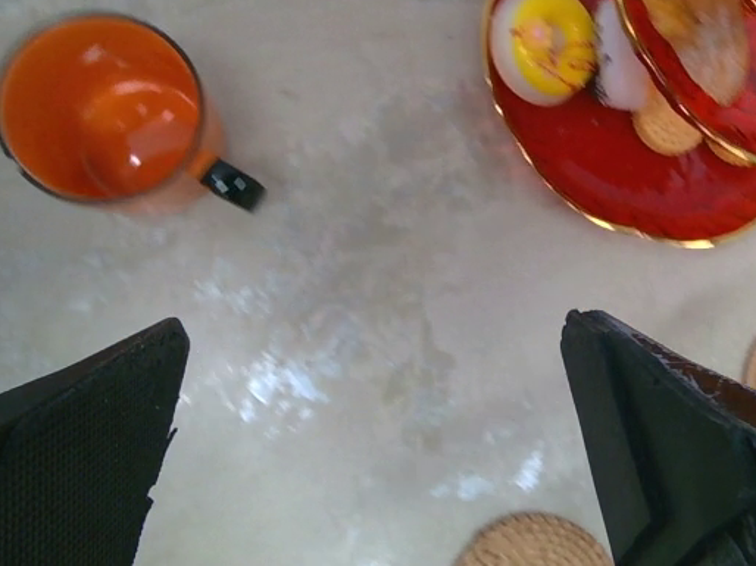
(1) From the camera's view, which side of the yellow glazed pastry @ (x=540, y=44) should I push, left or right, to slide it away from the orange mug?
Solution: Left.
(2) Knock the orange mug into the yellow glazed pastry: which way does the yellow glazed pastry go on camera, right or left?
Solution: Right.
